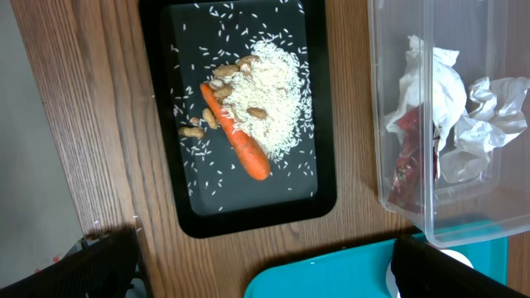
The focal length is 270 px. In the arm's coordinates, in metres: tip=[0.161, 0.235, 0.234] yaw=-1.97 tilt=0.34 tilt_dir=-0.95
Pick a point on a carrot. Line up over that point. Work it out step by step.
Carrot: at (252, 158)
Going straight down, the gripper lands at: (229, 145)
Offset right in the picture ~ 0.025 m
Offset up in the picture ~ -0.012 m
Picture right, in the arm's axes = (cos(yaw), sin(yaw)) = (cos(-1.97), sin(-1.97)) = (-0.389, -0.921)
Picture up, in the arm's axes = (-sin(yaw), cos(yaw)) = (0.921, -0.389)
Move = offset right * picture right + offset up * picture up = 0.025 * (-0.389, -0.921) + (-0.012) * (0.921, -0.389) = (-0.021, -0.018) m
Target = tip + move = (0.161, 0.235) + (-0.021, -0.018) = (0.140, 0.217) m
Distance to move = sqrt((-0.021)**2 + (-0.018)**2) = 0.028 m
Lined up before moving (within 0.02 m)? 0.028 >= 0.02, so no
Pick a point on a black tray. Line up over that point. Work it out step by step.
Black tray: at (251, 204)
Going straight down, the gripper lands at: (229, 145)
Offset right in the picture ~ 0.026 m
Offset up in the picture ~ -0.076 m
Picture right, in the arm's axes = (cos(yaw), sin(yaw)) = (cos(-1.97), sin(-1.97)) = (-0.389, -0.921)
Picture up, in the arm's axes = (-sin(yaw), cos(yaw)) = (0.921, -0.389)
Move = offset right * picture right + offset up * picture up = 0.026 * (-0.389, -0.921) + (-0.076) * (0.921, -0.389) = (-0.080, 0.006) m
Target = tip + move = (0.161, 0.235) + (-0.080, 0.006) = (0.081, 0.241) m
Distance to move = sqrt((-0.080)**2 + 0.006**2) = 0.080 m
Lined up before moving (within 0.02 m)? 0.080 >= 0.02, so no
